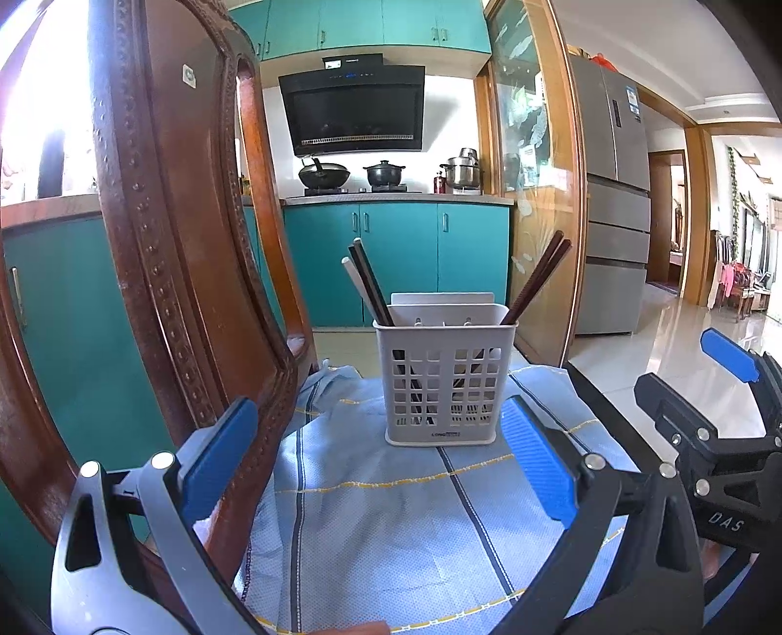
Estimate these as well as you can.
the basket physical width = 132 mm
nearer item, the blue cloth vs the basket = The blue cloth
